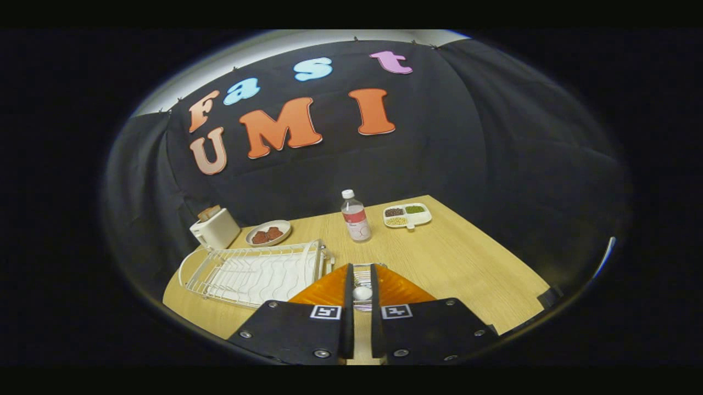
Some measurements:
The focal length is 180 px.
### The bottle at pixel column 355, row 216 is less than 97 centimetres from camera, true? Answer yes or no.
yes

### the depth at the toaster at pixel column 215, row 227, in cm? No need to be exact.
53 centimetres or so.

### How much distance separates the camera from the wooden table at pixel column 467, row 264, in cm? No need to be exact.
Close to 33 centimetres.

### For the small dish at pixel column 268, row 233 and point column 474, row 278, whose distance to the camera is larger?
The small dish at pixel column 268, row 233 is further away.

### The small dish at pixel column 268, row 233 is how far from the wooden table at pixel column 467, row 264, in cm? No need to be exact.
Approximately 65 centimetres.

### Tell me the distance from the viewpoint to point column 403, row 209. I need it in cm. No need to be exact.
61 centimetres or so.

